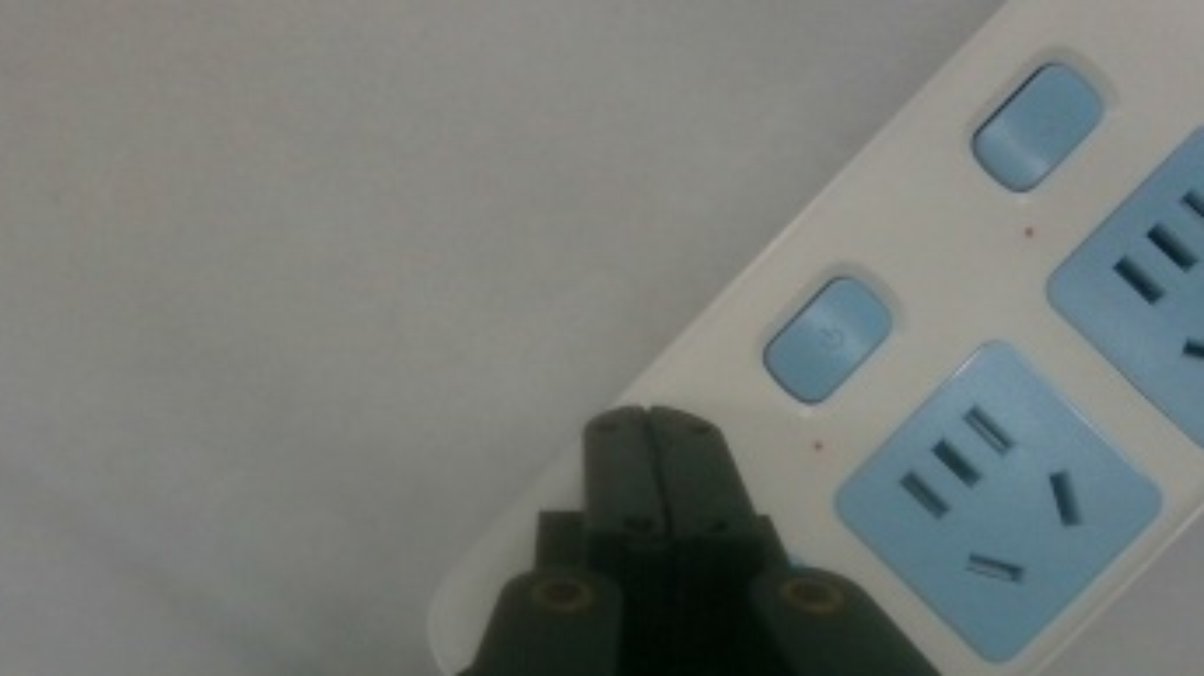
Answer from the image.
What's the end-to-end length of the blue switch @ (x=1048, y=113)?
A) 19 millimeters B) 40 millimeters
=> A
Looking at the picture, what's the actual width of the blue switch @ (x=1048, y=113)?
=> 11 millimeters
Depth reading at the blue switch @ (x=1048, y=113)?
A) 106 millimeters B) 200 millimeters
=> A
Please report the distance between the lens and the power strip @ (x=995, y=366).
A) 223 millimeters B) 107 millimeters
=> B
